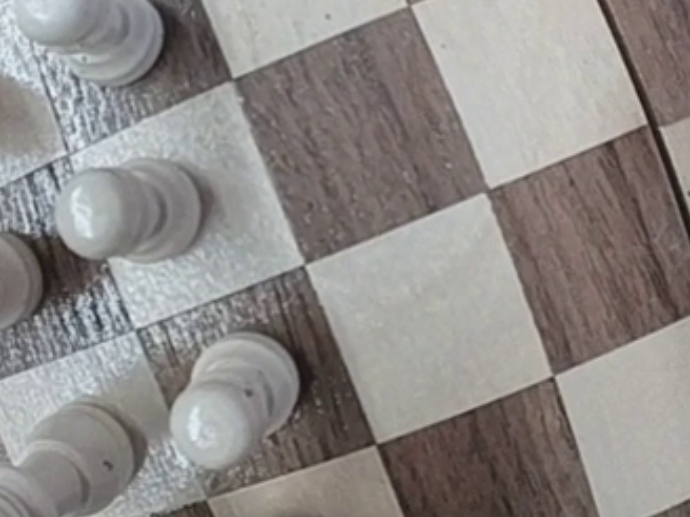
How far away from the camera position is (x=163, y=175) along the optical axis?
10.1 centimetres

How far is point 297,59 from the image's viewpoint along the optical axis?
0.107 metres

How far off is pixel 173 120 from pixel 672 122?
7.8 cm

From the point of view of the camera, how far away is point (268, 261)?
11.0 centimetres

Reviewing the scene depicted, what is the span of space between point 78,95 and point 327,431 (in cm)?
6.7

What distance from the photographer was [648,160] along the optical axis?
0.105m

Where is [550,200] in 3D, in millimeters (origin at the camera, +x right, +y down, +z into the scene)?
(31, -9, 107)

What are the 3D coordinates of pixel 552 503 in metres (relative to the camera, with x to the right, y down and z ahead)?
(0.034, 0.040, 0.111)

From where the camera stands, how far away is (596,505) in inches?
4.34

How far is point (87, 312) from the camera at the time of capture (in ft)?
0.368

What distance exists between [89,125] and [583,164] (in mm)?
78

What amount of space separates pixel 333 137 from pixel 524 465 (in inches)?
2.35

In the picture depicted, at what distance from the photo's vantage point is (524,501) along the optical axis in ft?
0.363

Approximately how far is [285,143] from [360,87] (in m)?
0.014

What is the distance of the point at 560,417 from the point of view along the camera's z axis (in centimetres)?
10.9

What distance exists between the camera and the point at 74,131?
11.0 cm

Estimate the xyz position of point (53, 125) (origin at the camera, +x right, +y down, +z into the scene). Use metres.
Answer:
(-0.047, -0.022, 0.110)
